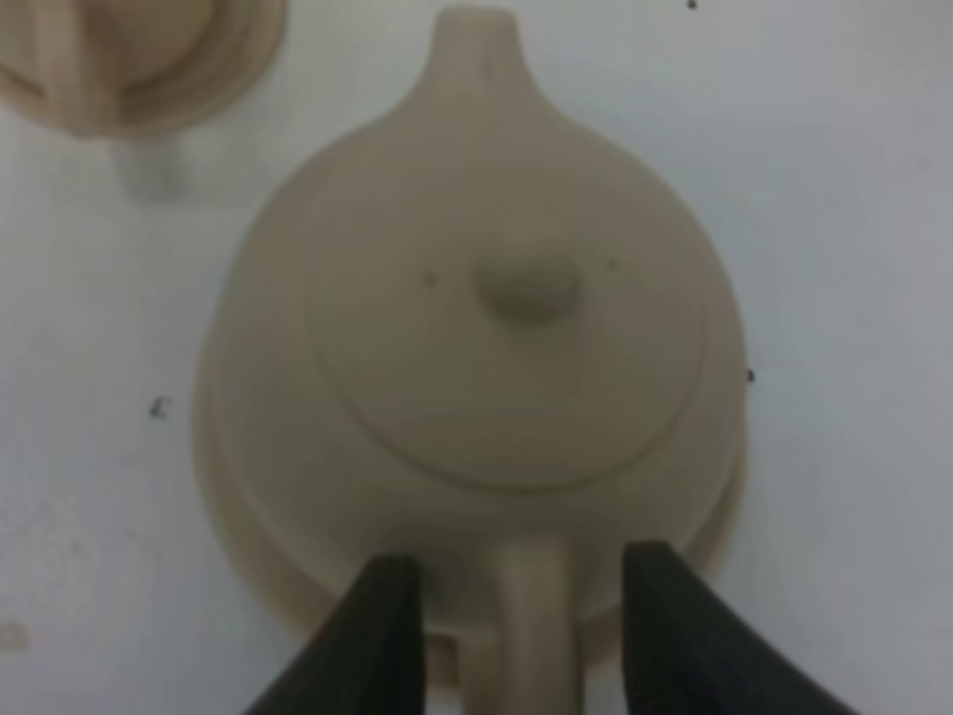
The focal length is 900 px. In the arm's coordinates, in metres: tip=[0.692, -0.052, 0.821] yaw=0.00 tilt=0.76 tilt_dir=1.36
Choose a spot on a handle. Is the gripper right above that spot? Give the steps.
Handle: at (530, 647)
Spot straight below the gripper: (499, 585)
Gap right in the image: about 0.004 m
Gap up in the image: about -0.008 m
Image right, in the arm's axes = (cos(yaw), sin(yaw)) = (cos(0.00), sin(0.00)) = (1.000, 0.000)
Image up, in the arm's axes = (-sin(yaw), cos(yaw)) = (0.000, 1.000)
Move = gap right * image right + gap up * image up = 0.004 * (1.000, 0.000) + (-0.008) * (0.000, 1.000) = (0.004, -0.008) m
Goal = tip + move = (0.692, -0.052) + (0.004, -0.008) = (0.696, -0.060) m
Distance to move = sqrt(0.004^2 + (-0.008)^2) = 0.009 m
Lined up (within 0.02 m)? 0.009 < 0.02, so yes
